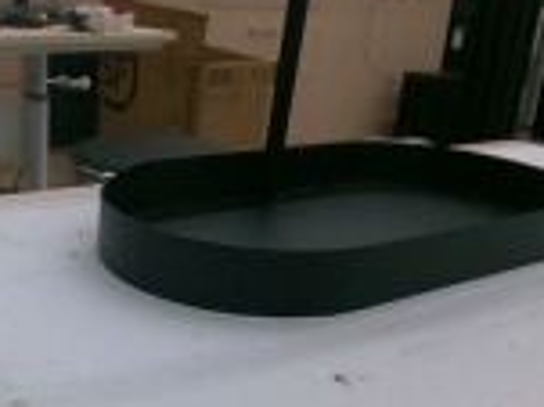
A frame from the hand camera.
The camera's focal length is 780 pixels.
The spot at pixel [423, 275] is how far from the camera?
38.4 centimeters

The spot at pixel [217, 340] is how far from the camera?
31.9 centimeters

The spot at pixel [344, 91] is how far from the camera?
291.6 centimeters

The spot at pixel [243, 394] is how far from the camera?
27.7 centimeters

The spot at pixel [376, 354] is how far from the camera?
32.6 centimeters

The spot at pixel [142, 178] is how far from the camera?
45.7 centimeters

Would you say the spot at pixel [351, 351] lies more than 70 centimeters from where the camera is?
No

